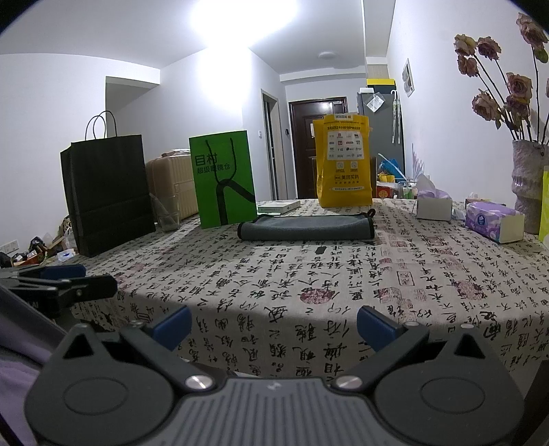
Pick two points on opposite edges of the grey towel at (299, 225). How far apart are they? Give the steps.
Actual size ≈ 28.6 cm
Endpoints: (238, 227), (373, 224)
Size in the image = √((373 − 238)² + (227 − 224)²) = 135 px
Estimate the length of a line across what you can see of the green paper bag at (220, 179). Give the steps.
Actual size ≈ 16.6 cm
Endpoints: (194, 183), (251, 175)
Size in the image = √((251 − 194)² + (183 − 175)²) = 58 px
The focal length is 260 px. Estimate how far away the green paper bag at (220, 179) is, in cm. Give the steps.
Distance from the camera = focal length × actual size / size in the image = 260 × 16.6 / 58 = 74.4 cm
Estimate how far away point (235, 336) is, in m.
0.31
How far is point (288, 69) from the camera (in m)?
3.90
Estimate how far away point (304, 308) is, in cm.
29.0
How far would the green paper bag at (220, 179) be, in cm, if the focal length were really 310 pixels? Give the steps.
Distance from the camera = focal length × actual size / size in the image = 310 × 16.6 / 58 = 88.7 cm
